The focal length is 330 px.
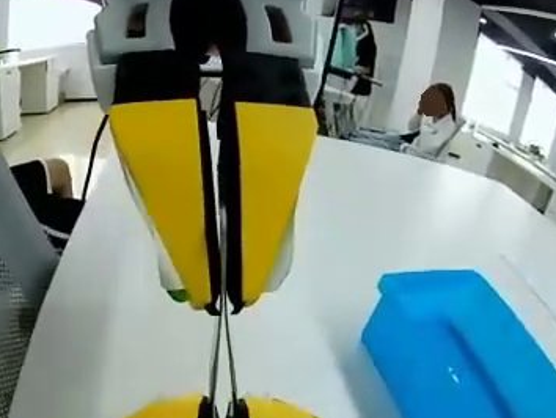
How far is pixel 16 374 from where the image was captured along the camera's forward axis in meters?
0.143

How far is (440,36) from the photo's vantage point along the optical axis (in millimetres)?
3317

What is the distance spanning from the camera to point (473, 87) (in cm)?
404.4

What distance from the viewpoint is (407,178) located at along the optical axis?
631 mm

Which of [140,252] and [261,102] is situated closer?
[261,102]

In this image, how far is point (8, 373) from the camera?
0.138m

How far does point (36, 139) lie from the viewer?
236.6 centimetres

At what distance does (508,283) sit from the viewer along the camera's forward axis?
0.359 m

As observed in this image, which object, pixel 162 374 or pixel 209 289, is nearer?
pixel 209 289

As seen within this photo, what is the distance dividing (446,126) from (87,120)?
332.0 cm

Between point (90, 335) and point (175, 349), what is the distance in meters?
0.055

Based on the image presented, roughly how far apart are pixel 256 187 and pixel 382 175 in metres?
0.571

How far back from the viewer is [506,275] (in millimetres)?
378

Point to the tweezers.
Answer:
(219, 368)

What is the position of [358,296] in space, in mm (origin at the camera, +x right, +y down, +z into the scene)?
(70, 72, 269)

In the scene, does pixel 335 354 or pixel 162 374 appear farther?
pixel 335 354

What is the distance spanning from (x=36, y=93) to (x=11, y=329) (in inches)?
159.15

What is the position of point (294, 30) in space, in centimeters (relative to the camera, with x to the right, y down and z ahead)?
(0.7, -5.9, 9.9)
